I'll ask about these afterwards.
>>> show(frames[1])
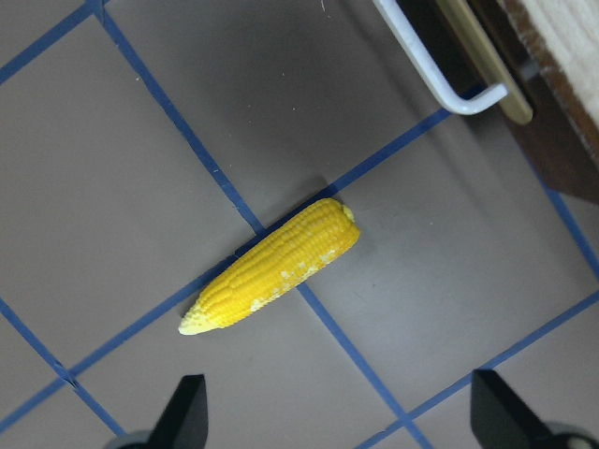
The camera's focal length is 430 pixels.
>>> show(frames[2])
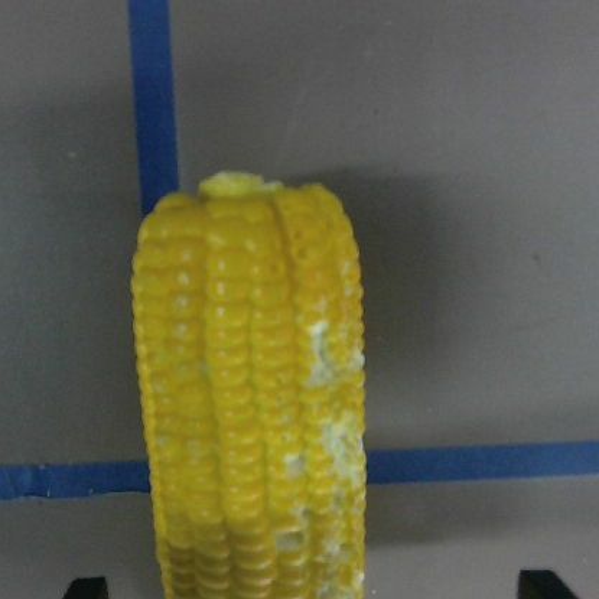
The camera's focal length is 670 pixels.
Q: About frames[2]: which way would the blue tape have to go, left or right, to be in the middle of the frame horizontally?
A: right
